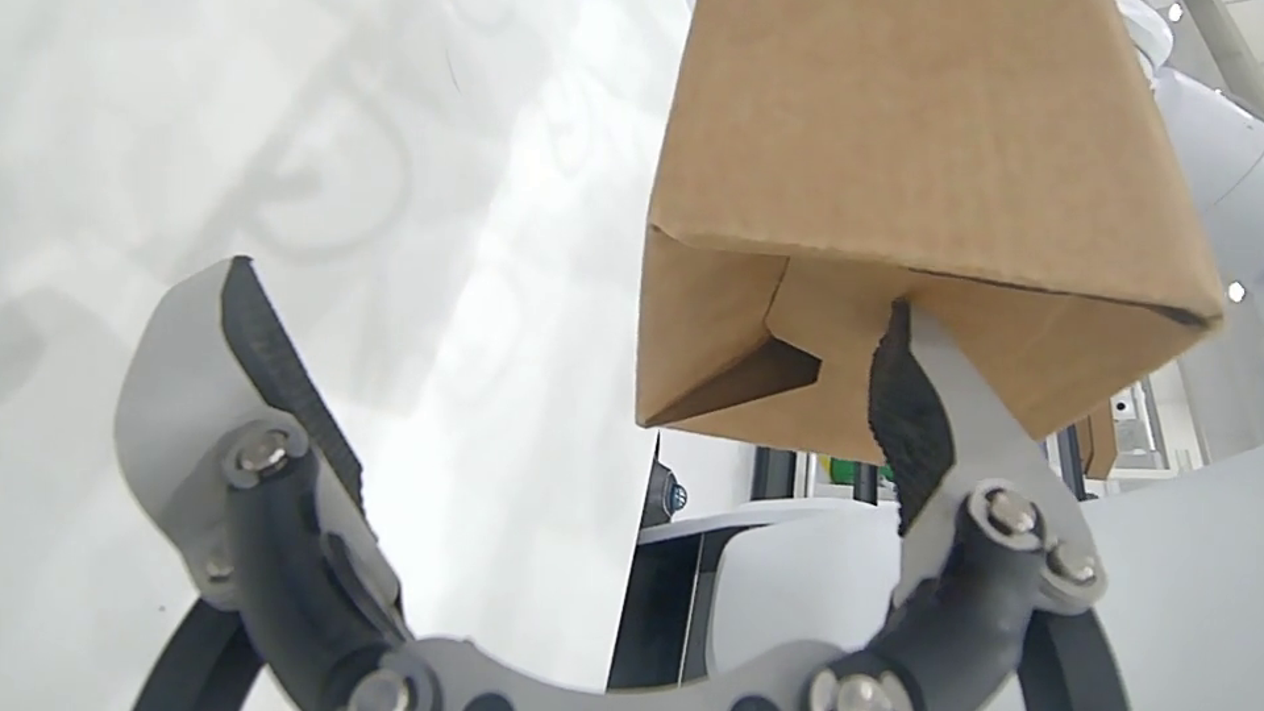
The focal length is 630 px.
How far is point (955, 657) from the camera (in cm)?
6.3
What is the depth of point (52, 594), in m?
0.148
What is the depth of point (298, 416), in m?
0.091
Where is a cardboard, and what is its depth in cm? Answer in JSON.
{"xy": [944, 133], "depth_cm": 9.5}
